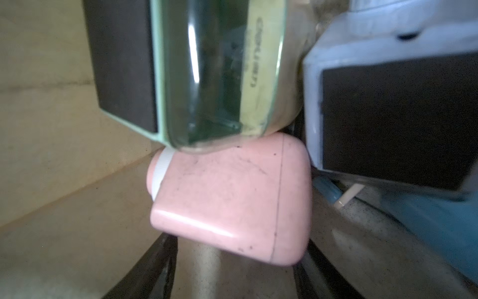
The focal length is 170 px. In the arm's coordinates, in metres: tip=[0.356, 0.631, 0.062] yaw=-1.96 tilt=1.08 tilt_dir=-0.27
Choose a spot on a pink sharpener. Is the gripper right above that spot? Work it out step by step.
Pink sharpener: pixel (227, 202)
Where the gripper would land: (236, 241)
Offset right in the picture: about 0.004 m
Offset up in the picture: about 0.009 m
Picture right, in the arm's axes = (cos(yaw), sin(yaw)) = (cos(-1.96), sin(-1.96)) = (-0.379, -0.925)
Picture up, in the arm's axes = (-sin(yaw), cos(yaw)) = (0.925, -0.379)
Move = offset right * picture right + offset up * picture up = 0.004 * (-0.379, -0.925) + 0.009 * (0.925, -0.379) = (0.007, -0.007) m
New position = tip + move = (0.356, 0.631) + (0.007, -0.007) = (0.363, 0.624) m
Distance to move = sqrt(0.007^2 + (-0.007)^2) = 0.010 m
Lined up (within 0.02 m)? 0.010 < 0.02, so yes
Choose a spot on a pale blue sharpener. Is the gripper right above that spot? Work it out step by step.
Pale blue sharpener: pixel (387, 116)
Where the gripper would land: (236, 241)
Offset right in the picture: about 0.061 m
Offset up in the picture: about 0.025 m
Picture right, in the arm's axes = (cos(yaw), sin(yaw)) = (cos(-1.96), sin(-1.96)) = (-0.379, -0.925)
Picture up, in the arm's axes = (-sin(yaw), cos(yaw)) = (0.925, -0.379)
Move = offset right * picture right + offset up * picture up = 0.061 * (-0.379, -0.925) + 0.025 * (0.925, -0.379) = (0.000, -0.066) m
New position = tip + move = (0.356, 0.631) + (0.000, -0.066) = (0.356, 0.565) m
Distance to move = sqrt(0.000^2 + (-0.066)^2) = 0.066 m
Lined up (within 0.02 m)? 0.066 >= 0.02, so no
